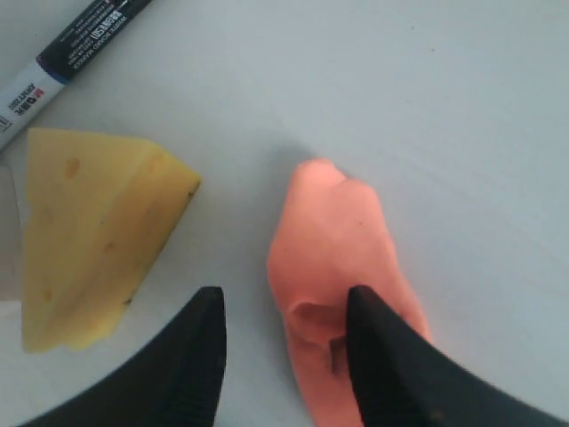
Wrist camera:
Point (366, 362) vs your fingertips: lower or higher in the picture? Lower.
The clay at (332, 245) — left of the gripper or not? No.
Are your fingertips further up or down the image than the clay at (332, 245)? Down.
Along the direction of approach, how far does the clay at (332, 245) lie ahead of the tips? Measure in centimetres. 1.8 cm.
